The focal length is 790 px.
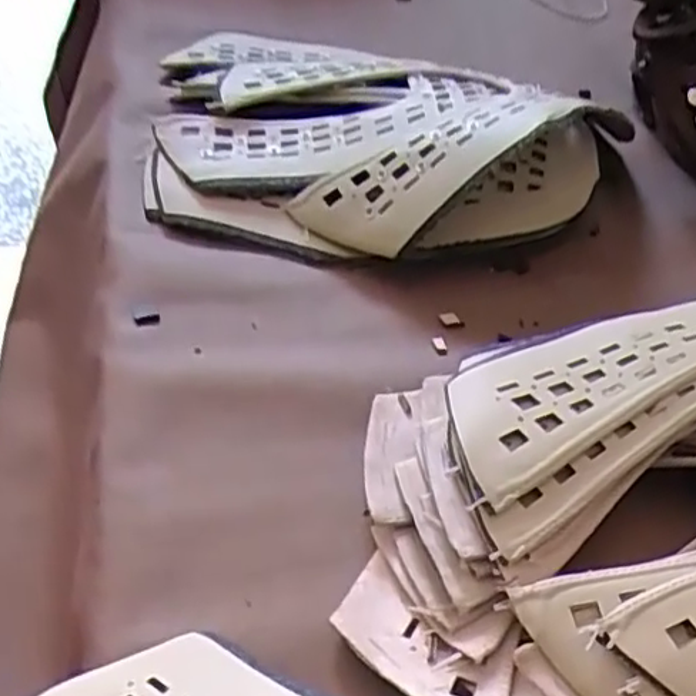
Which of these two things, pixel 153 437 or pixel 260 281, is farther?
pixel 260 281

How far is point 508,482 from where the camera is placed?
285 millimetres

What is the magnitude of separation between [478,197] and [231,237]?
0.13 meters

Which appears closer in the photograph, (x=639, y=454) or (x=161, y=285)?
(x=639, y=454)

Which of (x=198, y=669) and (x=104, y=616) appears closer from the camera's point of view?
(x=198, y=669)

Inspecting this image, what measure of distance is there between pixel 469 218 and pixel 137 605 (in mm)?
257

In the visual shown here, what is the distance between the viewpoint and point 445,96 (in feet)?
1.59

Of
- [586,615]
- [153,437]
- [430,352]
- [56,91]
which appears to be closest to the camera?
[586,615]

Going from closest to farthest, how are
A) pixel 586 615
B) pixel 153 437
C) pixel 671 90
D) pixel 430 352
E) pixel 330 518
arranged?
pixel 586 615 → pixel 330 518 → pixel 153 437 → pixel 430 352 → pixel 671 90

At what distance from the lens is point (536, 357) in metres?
0.34

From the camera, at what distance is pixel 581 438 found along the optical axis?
11.88 inches

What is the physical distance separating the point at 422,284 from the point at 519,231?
2.58 inches

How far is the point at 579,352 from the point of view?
34.1 cm

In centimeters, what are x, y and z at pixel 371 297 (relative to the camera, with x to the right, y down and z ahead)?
(1.4, -2.4, 42.6)

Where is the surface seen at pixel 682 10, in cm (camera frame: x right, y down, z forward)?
(23.0, -22.6, 55.6)

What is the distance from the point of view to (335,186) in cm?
45.2

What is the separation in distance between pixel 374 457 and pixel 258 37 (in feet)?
1.28

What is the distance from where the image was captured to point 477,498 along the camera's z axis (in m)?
0.29

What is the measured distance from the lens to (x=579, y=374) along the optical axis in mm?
330

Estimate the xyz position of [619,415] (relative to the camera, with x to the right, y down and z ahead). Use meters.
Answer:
(0.111, 0.027, 0.311)

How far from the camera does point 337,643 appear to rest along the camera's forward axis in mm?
281

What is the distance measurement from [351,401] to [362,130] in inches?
7.37

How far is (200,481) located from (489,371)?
0.423 feet
